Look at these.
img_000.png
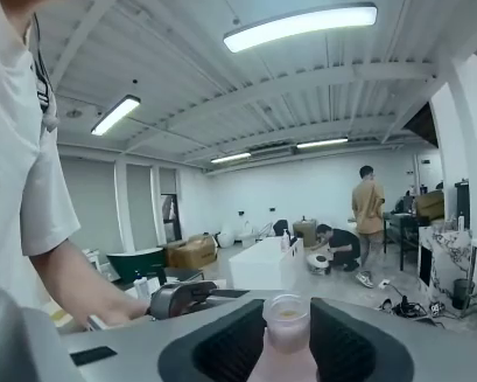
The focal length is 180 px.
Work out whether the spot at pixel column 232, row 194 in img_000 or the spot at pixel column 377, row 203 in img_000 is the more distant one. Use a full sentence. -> When the spot at pixel column 232, row 194 in img_000 and the spot at pixel column 377, row 203 in img_000 are compared by camera distance, the farther is the spot at pixel column 232, row 194 in img_000.
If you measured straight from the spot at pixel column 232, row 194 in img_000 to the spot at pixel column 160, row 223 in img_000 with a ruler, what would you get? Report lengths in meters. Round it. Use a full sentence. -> Going straight from the spot at pixel column 232, row 194 in img_000 to the spot at pixel column 160, row 223 in img_000 covers 2.4 metres.
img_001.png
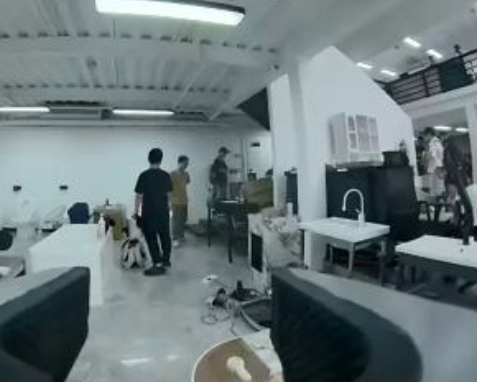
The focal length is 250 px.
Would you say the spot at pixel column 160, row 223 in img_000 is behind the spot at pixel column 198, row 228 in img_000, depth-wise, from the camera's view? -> No.
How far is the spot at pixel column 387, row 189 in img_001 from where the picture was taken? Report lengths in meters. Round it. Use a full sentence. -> The distance from the camera to the spot at pixel column 387, row 189 in img_001 is 2.4 metres.
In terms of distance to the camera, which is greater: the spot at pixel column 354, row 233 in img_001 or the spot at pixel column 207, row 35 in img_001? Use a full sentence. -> Ranking the spot at pixel column 354, row 233 in img_001 and the spot at pixel column 207, row 35 in img_001 by depth, the farther comes out as the spot at pixel column 207, row 35 in img_001.
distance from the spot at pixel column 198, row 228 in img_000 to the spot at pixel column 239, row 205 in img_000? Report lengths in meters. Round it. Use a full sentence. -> In the real scene, the spot at pixel column 198, row 228 in img_000 and the spot at pixel column 239, row 205 in img_000 are separated by 1.6 metres, point to point.
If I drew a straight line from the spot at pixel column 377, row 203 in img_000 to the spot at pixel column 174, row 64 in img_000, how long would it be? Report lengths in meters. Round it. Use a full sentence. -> Taking depth into account, the spot at pixel column 377, row 203 in img_000 and the spot at pixel column 174, row 64 in img_000 are 3.1 metres apart.
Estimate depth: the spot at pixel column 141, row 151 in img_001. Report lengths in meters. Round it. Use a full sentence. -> From where the picture was taken, the spot at pixel column 141, row 151 in img_001 is about 5.3 metres away.
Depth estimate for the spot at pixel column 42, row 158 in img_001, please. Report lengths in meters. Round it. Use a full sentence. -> From where the picture was taken, the spot at pixel column 42, row 158 in img_001 is about 4.3 metres away.
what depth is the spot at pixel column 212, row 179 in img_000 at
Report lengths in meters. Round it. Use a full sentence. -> The spot at pixel column 212, row 179 in img_000 appears at a camera distance of 6.4 metres.
